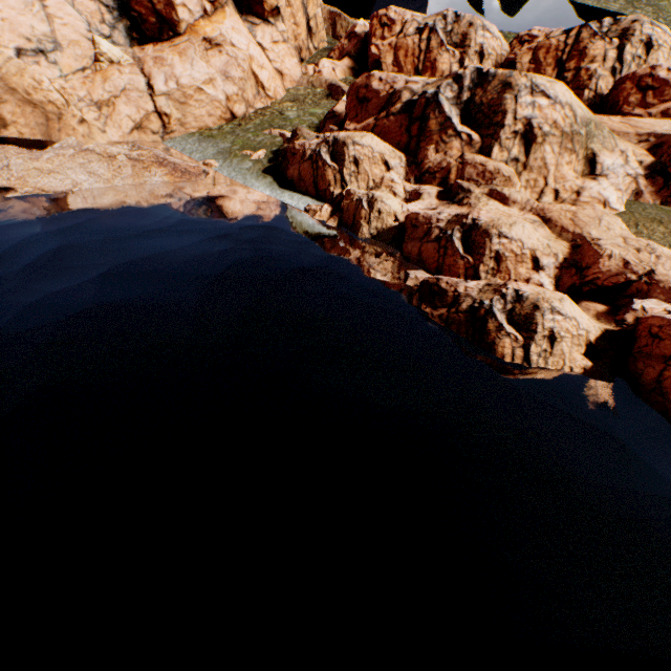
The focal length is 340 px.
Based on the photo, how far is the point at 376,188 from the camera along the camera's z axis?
2294 centimetres

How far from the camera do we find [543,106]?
2072 centimetres

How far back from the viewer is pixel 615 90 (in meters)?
30.8

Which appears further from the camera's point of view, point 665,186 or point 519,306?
point 665,186

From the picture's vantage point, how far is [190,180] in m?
24.7

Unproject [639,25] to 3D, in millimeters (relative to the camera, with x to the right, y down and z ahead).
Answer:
(30590, -31224, 33812)

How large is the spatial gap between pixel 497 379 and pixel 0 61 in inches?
1611

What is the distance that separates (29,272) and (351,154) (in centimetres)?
1873

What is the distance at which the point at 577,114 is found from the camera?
21.1 metres

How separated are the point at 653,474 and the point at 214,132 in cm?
3935

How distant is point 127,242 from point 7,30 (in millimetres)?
29985

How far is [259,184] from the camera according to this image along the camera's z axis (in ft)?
84.4

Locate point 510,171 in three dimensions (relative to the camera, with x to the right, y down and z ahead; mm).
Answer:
(10626, -9988, 20422)

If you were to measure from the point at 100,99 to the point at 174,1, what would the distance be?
1385 cm

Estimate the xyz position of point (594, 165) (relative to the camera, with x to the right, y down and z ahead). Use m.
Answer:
(17.27, -11.34, 22.33)

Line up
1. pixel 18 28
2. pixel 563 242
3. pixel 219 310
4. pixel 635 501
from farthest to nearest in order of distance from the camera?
1. pixel 18 28
2. pixel 563 242
3. pixel 219 310
4. pixel 635 501

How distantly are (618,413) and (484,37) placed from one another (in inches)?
1882

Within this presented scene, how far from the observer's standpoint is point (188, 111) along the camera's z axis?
3275 cm

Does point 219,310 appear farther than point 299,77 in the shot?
No

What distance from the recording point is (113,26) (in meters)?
35.3

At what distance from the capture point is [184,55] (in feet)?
110

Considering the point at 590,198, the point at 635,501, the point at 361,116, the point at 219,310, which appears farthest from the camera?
the point at 361,116
